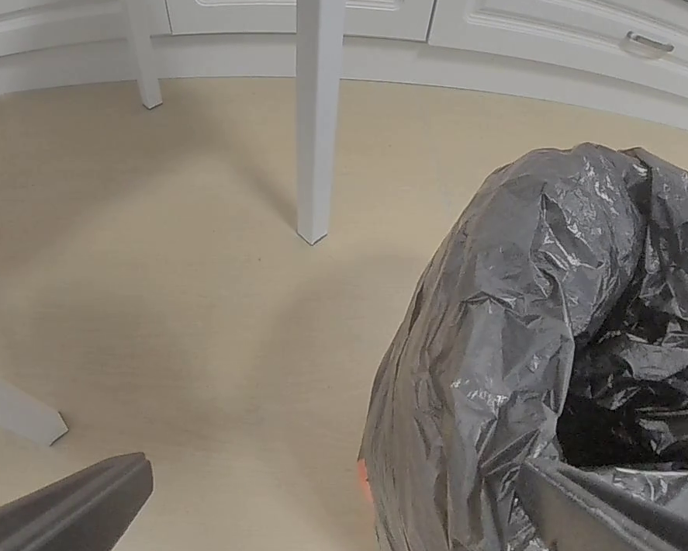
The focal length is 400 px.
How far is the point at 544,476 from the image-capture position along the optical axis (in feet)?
0.28

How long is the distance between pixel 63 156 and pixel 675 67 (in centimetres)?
106.9

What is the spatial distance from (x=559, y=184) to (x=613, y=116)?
0.75 m

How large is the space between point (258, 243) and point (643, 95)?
2.574ft

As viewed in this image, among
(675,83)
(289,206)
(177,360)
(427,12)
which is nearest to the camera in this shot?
(177,360)

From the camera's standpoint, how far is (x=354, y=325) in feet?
1.30

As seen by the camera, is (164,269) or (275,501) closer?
(275,501)

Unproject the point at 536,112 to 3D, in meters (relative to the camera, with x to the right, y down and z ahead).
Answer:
(0.347, -0.291, 0.651)

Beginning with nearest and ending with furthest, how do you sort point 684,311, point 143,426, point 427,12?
point 684,311, point 143,426, point 427,12

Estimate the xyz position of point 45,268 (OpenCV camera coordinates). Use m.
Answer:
(-0.345, -0.006, 0.396)

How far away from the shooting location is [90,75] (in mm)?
587

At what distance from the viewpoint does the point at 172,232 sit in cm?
44.0

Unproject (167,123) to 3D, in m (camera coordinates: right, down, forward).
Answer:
(-0.264, -0.228, 0.549)

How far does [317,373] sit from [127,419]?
7.09 inches

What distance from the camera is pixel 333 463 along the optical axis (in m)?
0.32

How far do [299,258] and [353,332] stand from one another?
10.4 cm

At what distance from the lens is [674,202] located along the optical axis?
6.92 inches

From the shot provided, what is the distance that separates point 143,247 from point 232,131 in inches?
8.80

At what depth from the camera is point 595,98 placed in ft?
2.18

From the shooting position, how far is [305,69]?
0.916 feet

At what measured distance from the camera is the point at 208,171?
1.634 ft

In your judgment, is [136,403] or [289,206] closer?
[136,403]

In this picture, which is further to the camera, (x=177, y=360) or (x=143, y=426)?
(x=177, y=360)
